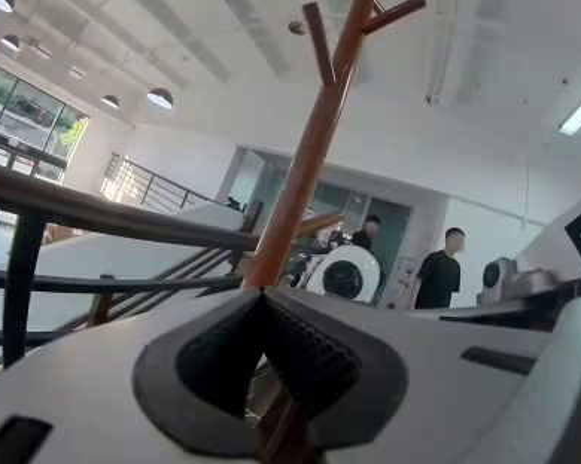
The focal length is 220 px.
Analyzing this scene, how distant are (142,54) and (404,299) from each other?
6.710 meters

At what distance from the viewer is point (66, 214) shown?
33.9 cm

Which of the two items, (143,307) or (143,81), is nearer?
(143,307)

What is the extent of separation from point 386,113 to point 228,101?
3060mm

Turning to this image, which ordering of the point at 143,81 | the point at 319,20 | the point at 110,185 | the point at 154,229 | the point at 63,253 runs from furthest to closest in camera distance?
1. the point at 110,185
2. the point at 143,81
3. the point at 63,253
4. the point at 154,229
5. the point at 319,20

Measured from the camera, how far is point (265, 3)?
2019 mm

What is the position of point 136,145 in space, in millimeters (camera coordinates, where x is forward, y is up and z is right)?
(4729, 2135, -4026)

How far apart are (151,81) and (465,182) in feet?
21.600

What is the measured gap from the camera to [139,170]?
4.625 metres

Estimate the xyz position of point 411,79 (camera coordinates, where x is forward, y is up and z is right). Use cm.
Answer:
(251.6, 202.4, 178.3)

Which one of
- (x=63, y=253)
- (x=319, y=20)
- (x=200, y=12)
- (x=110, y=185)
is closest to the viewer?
(x=319, y=20)

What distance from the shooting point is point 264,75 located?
3.589 meters

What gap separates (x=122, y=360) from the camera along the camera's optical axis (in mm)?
53

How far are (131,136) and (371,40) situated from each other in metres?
5.976

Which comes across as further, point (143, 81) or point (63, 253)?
point (143, 81)

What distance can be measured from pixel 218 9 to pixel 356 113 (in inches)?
106.39

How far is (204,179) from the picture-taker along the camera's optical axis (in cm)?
415.7

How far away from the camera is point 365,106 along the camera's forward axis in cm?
307.6

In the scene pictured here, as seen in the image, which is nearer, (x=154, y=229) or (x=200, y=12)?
(x=154, y=229)

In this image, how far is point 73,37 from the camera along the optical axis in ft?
7.728

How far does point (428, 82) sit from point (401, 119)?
0.672 meters

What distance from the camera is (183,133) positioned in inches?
172.03

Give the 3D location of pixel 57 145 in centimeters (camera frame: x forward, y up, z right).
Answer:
(358.8, 185.8, -582.1)
